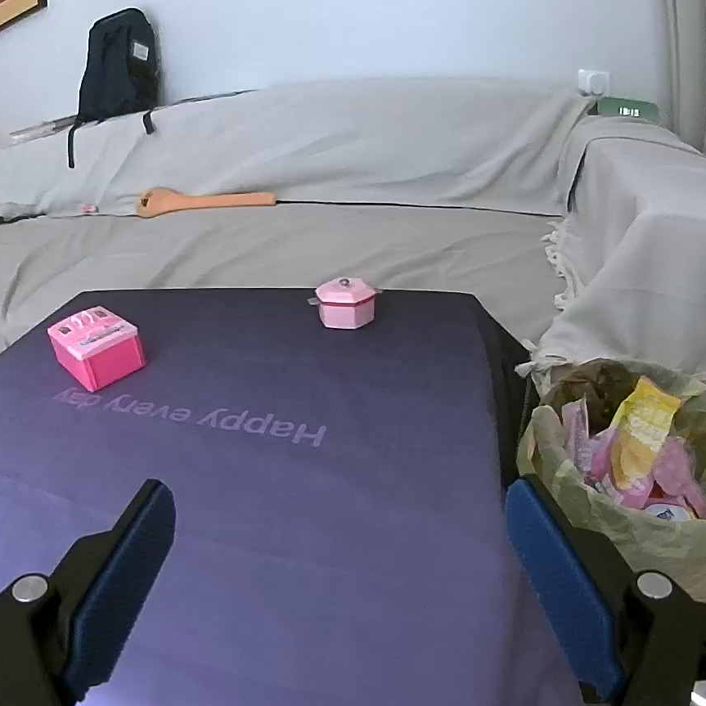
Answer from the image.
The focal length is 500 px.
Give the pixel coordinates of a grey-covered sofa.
(262, 230)
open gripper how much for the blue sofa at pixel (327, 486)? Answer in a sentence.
The camera can't see the blue sofa from here.
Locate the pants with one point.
I'd need a view that shows the pants, and this one doesn't.
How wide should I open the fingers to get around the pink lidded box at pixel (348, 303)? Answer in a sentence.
My estimate is 2.4 in.
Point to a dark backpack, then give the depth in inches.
(119, 66), 48.1 in
